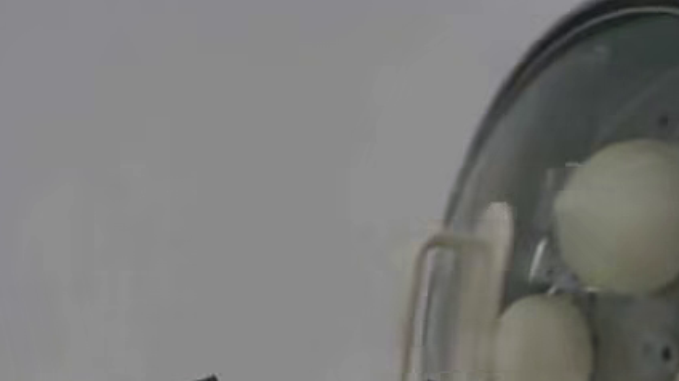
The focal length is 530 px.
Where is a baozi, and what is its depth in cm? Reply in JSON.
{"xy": [631, 213], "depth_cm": 24.2}
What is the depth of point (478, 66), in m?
0.52
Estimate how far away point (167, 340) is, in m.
0.52
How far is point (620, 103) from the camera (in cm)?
28.0
